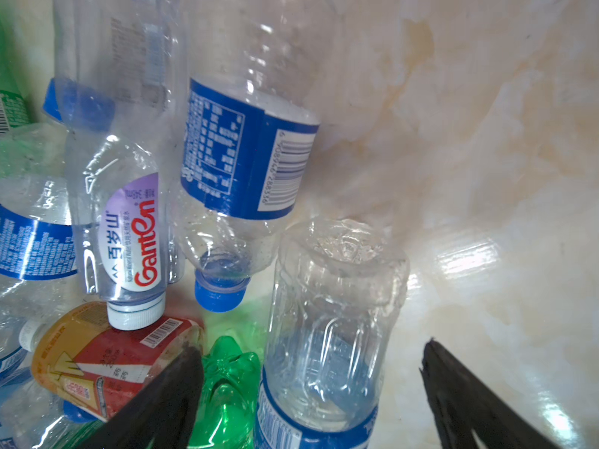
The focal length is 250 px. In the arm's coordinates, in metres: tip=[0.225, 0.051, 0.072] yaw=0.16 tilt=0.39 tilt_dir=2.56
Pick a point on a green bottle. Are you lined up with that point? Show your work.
Green bottle: pixel (223, 429)
Going straight down, the gripper lands at: (340, 276)
Error right in the picture ≈ -0.053 m
Error up in the picture ≈ -0.067 m
Picture right, in the arm's axes = (cos(yaw), sin(yaw)) = (cos(0.16), sin(0.16)) = (0.987, 0.159)
Picture up, in the arm's axes = (-sin(yaw), cos(yaw)) = (-0.159, 0.987)
Move = error right × picture right + error up × picture up = -0.053 × (0.987, 0.159) + (-0.067) × (-0.159, 0.987) = (-0.042, -0.075) m
Target = tip + move = (0.225, 0.051) + (-0.042, -0.075) = (0.183, -0.024) m
Distance to move = √((-0.042)² + (-0.075)²) = 0.086 m
Lined up (within 0.02 m)? 0.086 ≥ 0.02, so no
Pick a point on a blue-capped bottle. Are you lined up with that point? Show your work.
Blue-capped bottle: pixel (260, 45)
Going straight down, the gripper lands at: (340, 276)
Error right in the picture ≈ -0.046 m
Error up in the picture ≈ 0.125 m
Picture right, in the arm's axes = (cos(yaw), sin(yaw)) = (cos(0.16), sin(0.16)) = (0.987, 0.159)
Picture up, in the arm's axes = (-sin(yaw), cos(yaw)) = (-0.159, 0.987)
Move = error right × picture right + error up × picture up = -0.046 × (0.987, 0.159) + 0.125 × (-0.159, 0.987) = (-0.065, 0.116) m
Target = tip + move = (0.225, 0.051) + (-0.065, 0.116) = (0.160, 0.167) m
Distance to move = √((-0.065)² + 0.116²) = 0.133 m
Lined up (within 0.02 m)? 0.133 ≥ 0.02, so no
